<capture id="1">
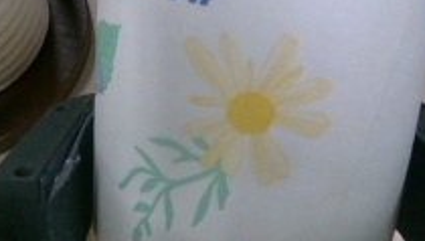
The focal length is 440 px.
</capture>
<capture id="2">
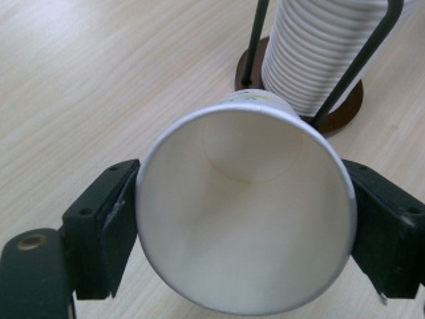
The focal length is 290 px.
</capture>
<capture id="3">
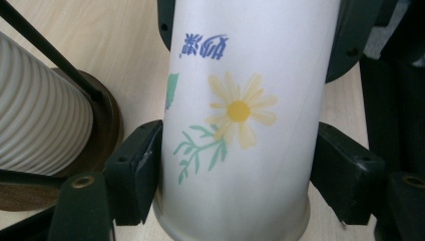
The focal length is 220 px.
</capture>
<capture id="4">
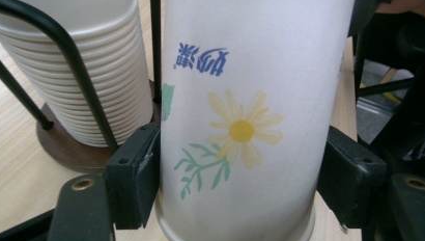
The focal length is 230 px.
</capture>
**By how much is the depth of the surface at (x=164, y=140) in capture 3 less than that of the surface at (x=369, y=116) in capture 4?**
112.1 cm

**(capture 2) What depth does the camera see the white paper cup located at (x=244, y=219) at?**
11.8 cm

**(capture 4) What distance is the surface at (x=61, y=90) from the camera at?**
12.5 cm

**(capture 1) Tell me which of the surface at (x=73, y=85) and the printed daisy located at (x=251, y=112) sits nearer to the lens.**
the printed daisy located at (x=251, y=112)

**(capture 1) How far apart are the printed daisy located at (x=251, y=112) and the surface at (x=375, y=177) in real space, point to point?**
2.1 cm

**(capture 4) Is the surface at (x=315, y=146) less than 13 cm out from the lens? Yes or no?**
yes

